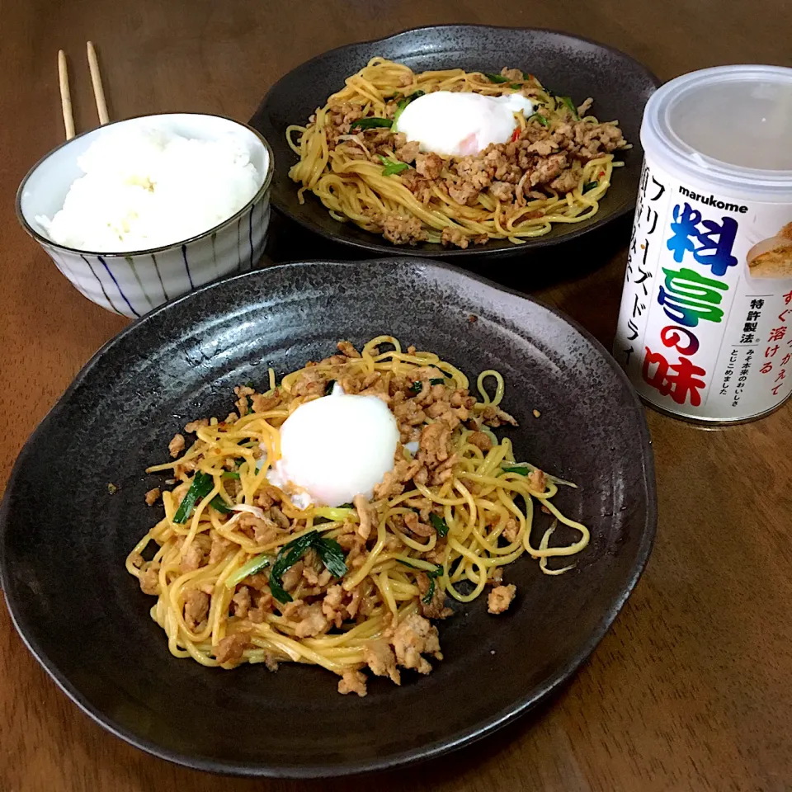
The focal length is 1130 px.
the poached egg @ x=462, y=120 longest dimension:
7.5 centimeters.
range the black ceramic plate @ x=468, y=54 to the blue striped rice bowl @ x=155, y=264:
28.7 centimeters.
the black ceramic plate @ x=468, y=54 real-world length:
24.7 centimeters.
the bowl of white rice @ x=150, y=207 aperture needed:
12.0 centimeters.
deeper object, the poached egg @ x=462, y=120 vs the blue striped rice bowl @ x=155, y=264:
The poached egg.
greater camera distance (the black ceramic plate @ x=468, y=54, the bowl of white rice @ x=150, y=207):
The black ceramic plate.
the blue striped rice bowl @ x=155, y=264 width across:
11.5 centimeters.
